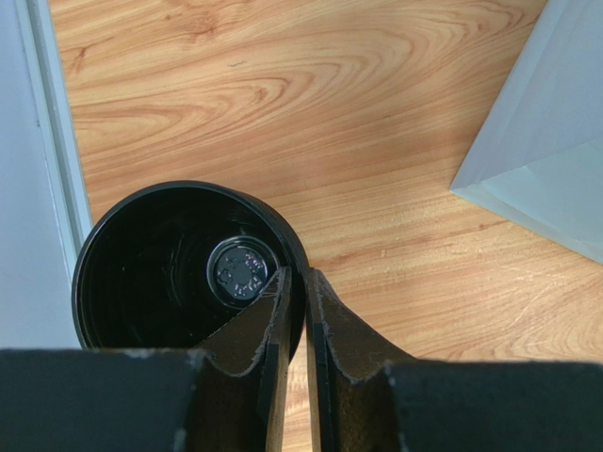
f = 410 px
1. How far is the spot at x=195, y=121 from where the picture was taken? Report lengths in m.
0.284 meters.
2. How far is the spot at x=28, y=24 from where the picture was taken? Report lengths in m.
0.341 meters.
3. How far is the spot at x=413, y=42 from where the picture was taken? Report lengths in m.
0.267 meters.
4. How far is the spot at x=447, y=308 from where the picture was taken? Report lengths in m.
0.265 meters.
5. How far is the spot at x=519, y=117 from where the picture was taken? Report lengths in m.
0.184 meters.
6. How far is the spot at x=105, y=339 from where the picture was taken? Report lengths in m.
0.156 meters.
